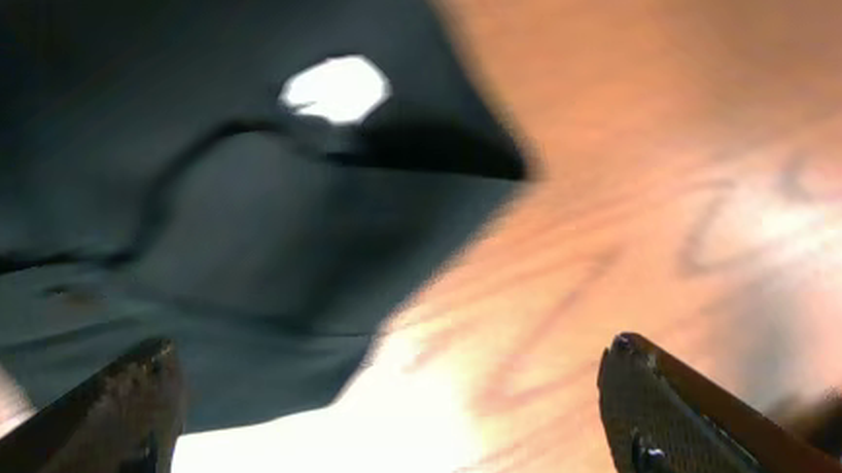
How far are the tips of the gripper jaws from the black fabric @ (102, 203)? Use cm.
17.2

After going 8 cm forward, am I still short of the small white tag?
Yes.

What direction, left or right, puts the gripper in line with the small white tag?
left

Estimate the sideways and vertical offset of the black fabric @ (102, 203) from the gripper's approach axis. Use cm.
left: 10.6, down: 4.8

